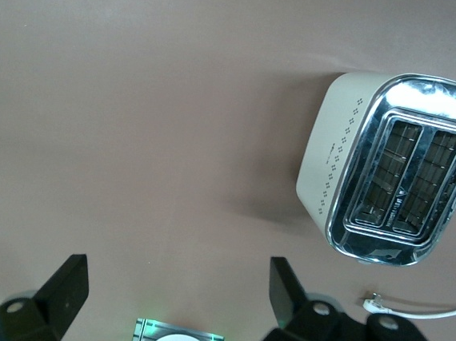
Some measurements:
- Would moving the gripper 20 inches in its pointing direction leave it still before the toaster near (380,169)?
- No
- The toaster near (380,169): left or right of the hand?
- Right
